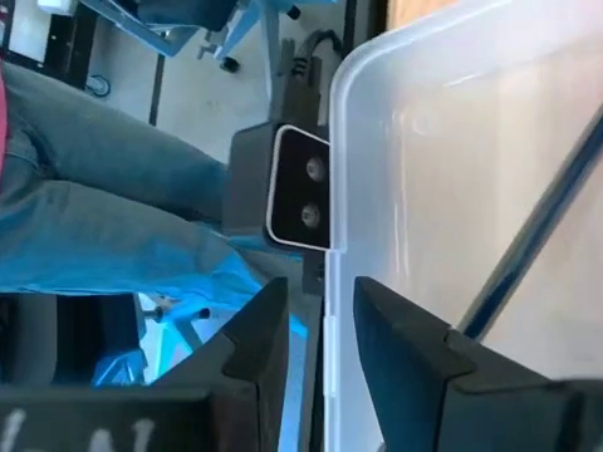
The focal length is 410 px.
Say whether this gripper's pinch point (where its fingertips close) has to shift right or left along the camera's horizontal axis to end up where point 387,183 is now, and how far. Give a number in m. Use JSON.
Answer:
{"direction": "right", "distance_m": 0.028}

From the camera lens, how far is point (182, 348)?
140.9 centimetres

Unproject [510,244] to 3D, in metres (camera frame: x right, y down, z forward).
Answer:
(0.070, 0.006, 0.139)

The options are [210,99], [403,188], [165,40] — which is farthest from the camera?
[210,99]

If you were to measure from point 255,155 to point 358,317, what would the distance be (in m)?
0.069

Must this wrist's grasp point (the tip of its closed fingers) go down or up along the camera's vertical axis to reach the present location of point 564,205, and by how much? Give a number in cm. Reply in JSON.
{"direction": "up", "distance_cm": 2.4}

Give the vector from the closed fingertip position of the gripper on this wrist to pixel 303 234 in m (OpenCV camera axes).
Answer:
(-0.006, -0.015, 0.039)

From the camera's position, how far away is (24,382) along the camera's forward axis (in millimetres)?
886

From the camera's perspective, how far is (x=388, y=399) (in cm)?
8.5

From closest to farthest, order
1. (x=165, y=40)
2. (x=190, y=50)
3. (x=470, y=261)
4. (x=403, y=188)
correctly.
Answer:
(x=470, y=261)
(x=403, y=188)
(x=165, y=40)
(x=190, y=50)

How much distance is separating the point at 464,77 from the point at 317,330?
0.389ft

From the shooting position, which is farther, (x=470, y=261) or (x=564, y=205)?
(x=470, y=261)

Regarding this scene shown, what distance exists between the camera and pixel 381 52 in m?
0.143

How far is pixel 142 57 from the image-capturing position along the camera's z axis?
2.070 meters

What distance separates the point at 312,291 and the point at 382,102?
0.278 feet

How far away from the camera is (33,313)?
0.902 meters

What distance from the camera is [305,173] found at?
15.1 cm

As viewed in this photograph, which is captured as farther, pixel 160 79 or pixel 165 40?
pixel 160 79

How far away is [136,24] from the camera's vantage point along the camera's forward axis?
102.2 centimetres

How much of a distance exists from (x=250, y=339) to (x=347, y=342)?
3.04 inches

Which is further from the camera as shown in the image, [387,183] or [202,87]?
[202,87]

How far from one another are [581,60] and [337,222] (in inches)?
3.70

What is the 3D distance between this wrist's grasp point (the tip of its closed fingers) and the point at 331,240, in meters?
0.050

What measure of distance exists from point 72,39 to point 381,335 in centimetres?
254.7

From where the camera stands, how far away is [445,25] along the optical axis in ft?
0.438

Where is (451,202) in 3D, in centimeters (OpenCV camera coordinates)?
(5.6, -0.9, 15.4)

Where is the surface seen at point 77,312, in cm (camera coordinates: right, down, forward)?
(-47.8, 18.4, 84.7)
